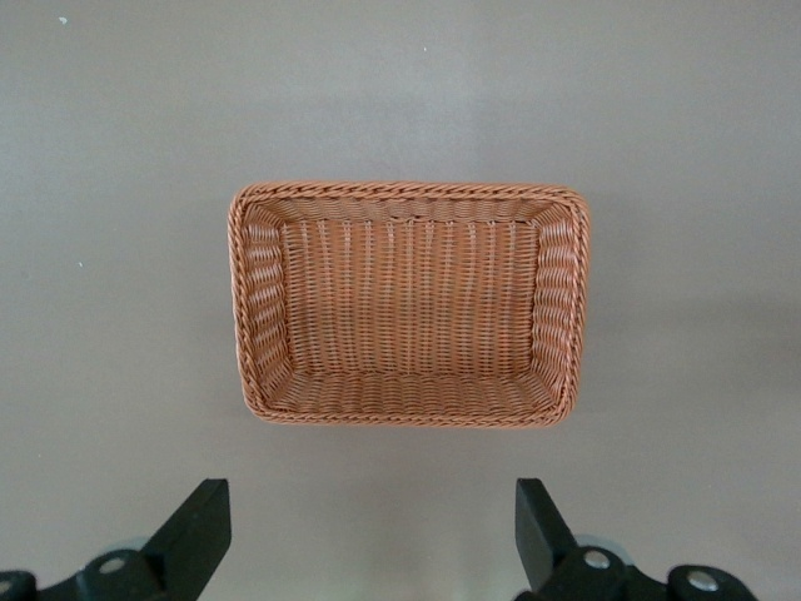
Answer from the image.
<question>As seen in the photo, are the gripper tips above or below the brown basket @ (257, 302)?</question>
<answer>below</answer>
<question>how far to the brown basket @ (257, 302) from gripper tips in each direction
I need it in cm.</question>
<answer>left: 14.0 centimetres; up: 3.7 centimetres; forward: 33.3 centimetres</answer>
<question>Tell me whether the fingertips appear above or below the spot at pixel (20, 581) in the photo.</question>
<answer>above</answer>
